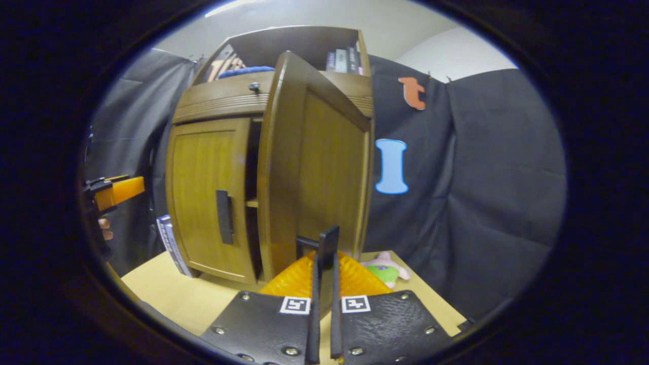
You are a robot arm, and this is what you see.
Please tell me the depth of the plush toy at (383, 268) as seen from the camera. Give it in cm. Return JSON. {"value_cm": 44.0}
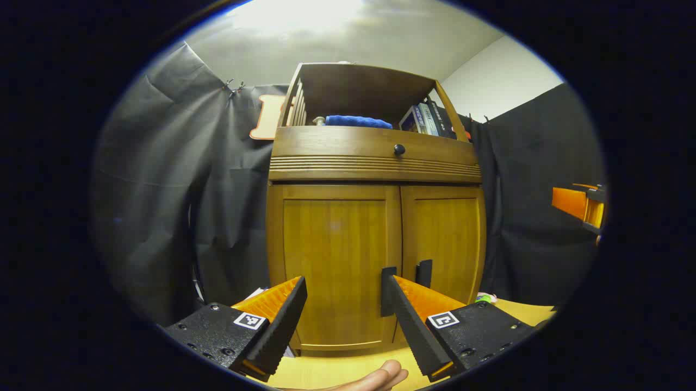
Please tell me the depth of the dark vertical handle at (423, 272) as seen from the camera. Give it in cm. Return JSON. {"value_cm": 30.5}
